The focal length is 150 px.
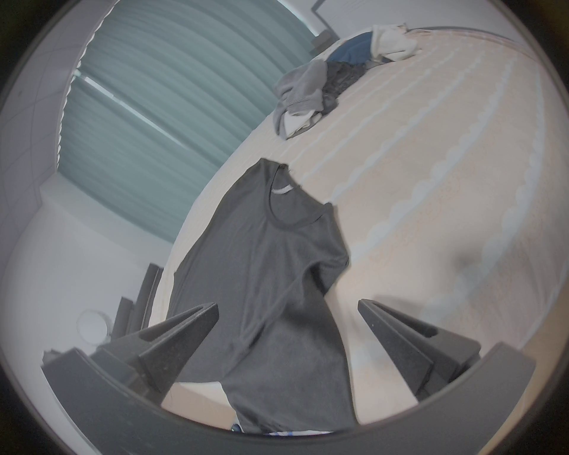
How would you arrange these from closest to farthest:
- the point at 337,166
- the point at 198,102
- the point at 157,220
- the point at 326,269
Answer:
the point at 326,269 < the point at 337,166 < the point at 198,102 < the point at 157,220

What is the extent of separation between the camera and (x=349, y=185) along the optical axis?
0.171m

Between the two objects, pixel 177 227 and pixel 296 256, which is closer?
pixel 296 256

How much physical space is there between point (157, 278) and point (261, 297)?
2.552 metres

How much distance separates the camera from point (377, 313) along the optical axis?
0.222ft

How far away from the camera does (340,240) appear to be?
0.146 meters

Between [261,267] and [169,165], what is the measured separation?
1.952 m

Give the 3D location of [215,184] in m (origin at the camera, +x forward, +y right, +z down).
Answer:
(0.919, -0.447, -0.279)

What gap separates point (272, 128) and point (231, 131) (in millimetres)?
1039

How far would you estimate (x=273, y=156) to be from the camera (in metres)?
0.397

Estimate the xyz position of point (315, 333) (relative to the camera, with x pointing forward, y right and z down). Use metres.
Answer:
(0.113, 0.026, 0.089)

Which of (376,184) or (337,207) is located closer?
(376,184)

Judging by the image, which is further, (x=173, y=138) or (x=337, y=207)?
(x=173, y=138)

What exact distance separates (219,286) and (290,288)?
0.172 m

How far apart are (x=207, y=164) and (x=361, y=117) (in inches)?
68.72

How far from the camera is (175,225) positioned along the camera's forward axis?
6.678 ft

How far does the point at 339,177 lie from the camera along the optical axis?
0.189 m

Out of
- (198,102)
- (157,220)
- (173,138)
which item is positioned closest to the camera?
(198,102)

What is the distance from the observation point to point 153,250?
195.5 centimetres

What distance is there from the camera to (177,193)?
170.8cm

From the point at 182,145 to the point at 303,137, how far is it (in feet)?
5.428

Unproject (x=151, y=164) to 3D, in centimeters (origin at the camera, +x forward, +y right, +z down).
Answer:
(136.1, -154.5, -74.0)

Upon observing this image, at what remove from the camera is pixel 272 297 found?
16.5 centimetres
